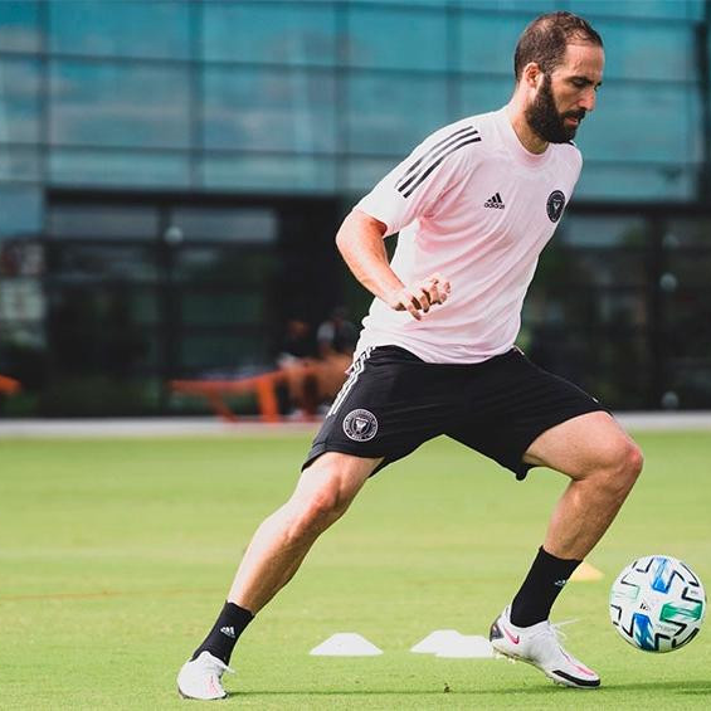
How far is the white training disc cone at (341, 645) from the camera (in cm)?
1591.4
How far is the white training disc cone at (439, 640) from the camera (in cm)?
1607.8
